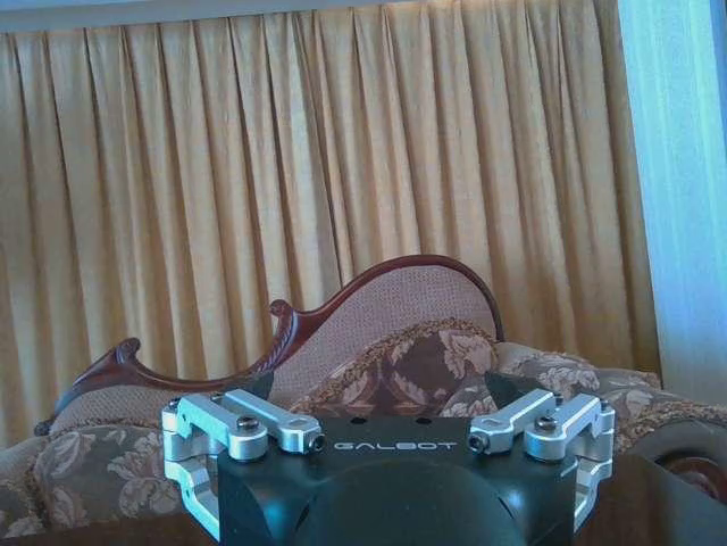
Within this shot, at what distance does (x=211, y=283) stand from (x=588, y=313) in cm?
186.8

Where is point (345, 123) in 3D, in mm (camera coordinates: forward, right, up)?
(2170, -64, 746)

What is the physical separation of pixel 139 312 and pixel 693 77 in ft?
7.888

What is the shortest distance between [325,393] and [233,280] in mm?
974

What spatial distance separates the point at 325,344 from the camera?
1.588 m

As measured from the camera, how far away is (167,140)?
2106 mm

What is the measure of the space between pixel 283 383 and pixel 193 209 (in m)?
1.031

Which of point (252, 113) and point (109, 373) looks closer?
point (109, 373)

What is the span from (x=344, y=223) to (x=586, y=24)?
159.4 centimetres

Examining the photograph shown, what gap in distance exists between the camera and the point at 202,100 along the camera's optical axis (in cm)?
211.7

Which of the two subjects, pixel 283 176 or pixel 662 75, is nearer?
pixel 662 75

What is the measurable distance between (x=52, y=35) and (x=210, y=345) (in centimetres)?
163.4

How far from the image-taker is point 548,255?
2.197m

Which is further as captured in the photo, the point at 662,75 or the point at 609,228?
the point at 609,228

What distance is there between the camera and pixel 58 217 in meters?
2.079

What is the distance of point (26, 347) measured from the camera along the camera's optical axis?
207.0 cm

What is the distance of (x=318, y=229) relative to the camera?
2.099 meters

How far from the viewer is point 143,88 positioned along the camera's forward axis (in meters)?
2.105

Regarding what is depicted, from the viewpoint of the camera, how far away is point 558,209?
7.156 feet

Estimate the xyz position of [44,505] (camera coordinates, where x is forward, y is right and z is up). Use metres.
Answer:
(1.245, -0.886, -0.647)

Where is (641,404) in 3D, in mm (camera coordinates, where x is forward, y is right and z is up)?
(835, 534, -242)
